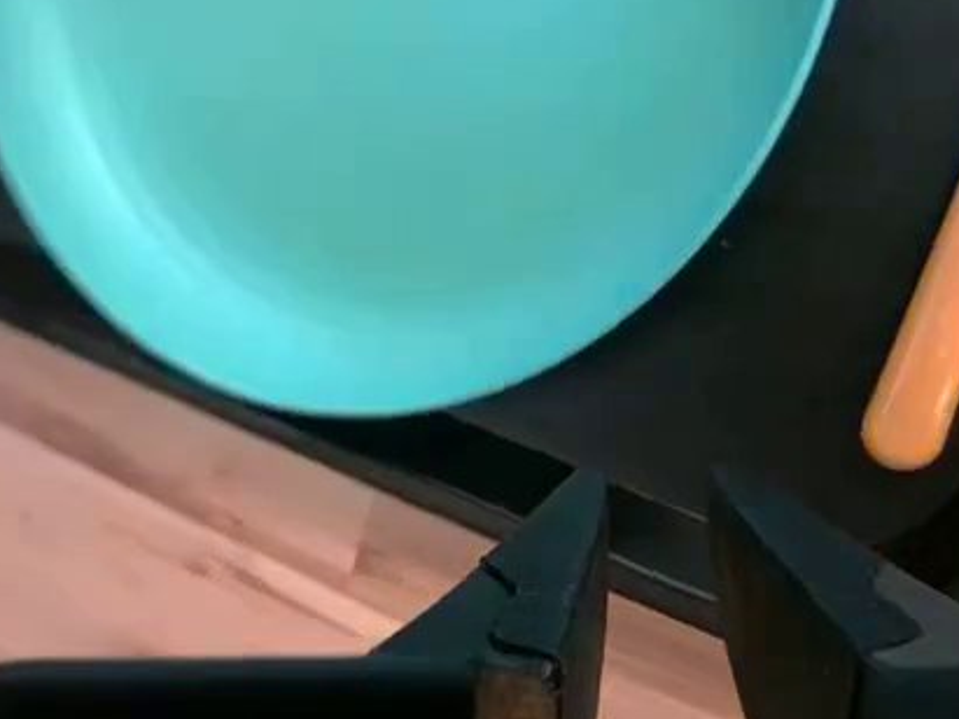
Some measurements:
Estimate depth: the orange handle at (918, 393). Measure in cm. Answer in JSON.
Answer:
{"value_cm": 18.3}
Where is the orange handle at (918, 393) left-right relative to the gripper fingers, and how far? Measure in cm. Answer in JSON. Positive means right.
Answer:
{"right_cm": 6.8}
